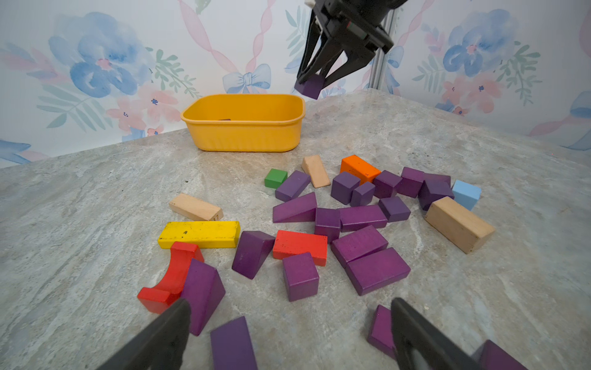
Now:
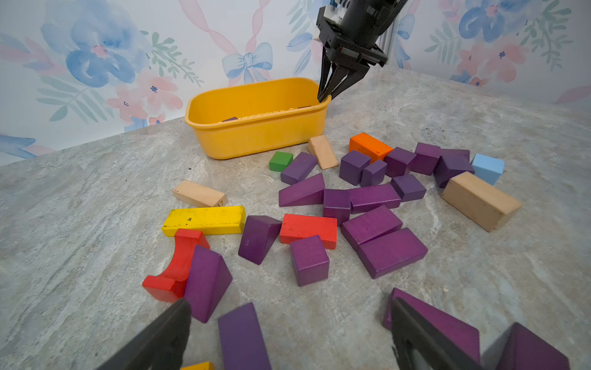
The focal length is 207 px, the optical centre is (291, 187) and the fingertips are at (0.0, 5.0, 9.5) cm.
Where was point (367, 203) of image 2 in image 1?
[356, 222]
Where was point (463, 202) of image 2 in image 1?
[443, 225]
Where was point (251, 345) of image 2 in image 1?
[242, 357]
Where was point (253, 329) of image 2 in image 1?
[244, 341]
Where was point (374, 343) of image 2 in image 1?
[359, 358]
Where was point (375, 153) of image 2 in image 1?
[364, 175]
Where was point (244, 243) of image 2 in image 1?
[238, 258]
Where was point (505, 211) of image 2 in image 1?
[480, 235]
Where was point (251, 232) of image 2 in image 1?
[245, 247]
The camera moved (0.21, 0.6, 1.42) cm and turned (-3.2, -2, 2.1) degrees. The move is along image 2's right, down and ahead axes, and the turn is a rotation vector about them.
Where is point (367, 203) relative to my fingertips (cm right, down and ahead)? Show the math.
Same point in image 1: (356, 222)
Lens distortion: small
Without the rotation = (356, 222) rotated by (3.2, 2, -2.1) degrees = (365, 208)
Disparity in y = 208 − 203 = 5 px, too small to triangulate
Depth by eye ≈ 24.4 cm
Right of the camera ≈ 9.0 cm
Down from the camera ≈ 1.7 cm
From the fingertips = (right, down, depth) − fingertips = (9.0, 1.7, 24.4) − (0.0, 5.0, 9.5) = (9.0, -3.3, 14.9) cm
Between the fingers? no
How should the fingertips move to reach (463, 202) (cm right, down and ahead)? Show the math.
Same point in image 1: (443, 225)
Lens distortion: small
Without the rotation = (443, 225) rotated by (3.2, 2, -2.1) degrees = (454, 208)
Disparity in x = 454 − 463 = -9 px, too small to triangulate
Depth by eye ≈ 23.7 cm
Right of the camera = (x − centre x) × depth / focal length = (463 − 291) × 23.7 / 207 = 19.7 cm
Down from the camera = (y − centre y) × depth / focal length = (202 − 187) × 23.7 / 207 = 1.7 cm
From the fingertips = (right, down, depth) − fingertips = (19.7, 1.7, 23.7) − (0.0, 5.0, 9.5) = (19.7, -3.3, 14.2) cm
Between the fingers? no
